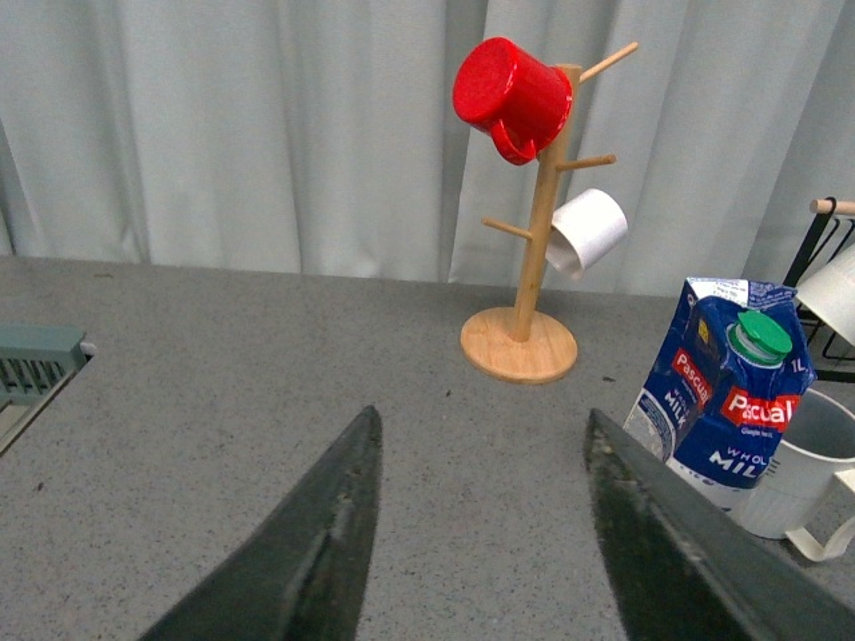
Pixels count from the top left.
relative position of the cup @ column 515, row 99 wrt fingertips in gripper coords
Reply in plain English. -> Your fingertips get to the cup @ column 515, row 99 if you move the hand 55 mm to the right, 18 mm up and 346 mm forward.
